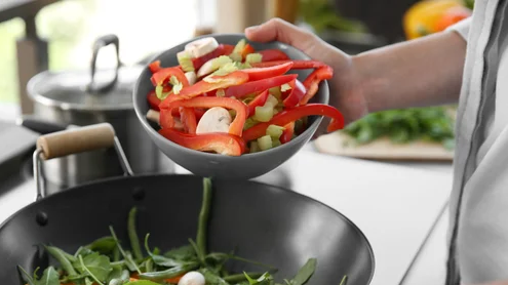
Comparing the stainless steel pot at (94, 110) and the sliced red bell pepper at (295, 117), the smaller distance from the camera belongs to the sliced red bell pepper.
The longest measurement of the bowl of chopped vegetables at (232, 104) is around 17.3 cm.
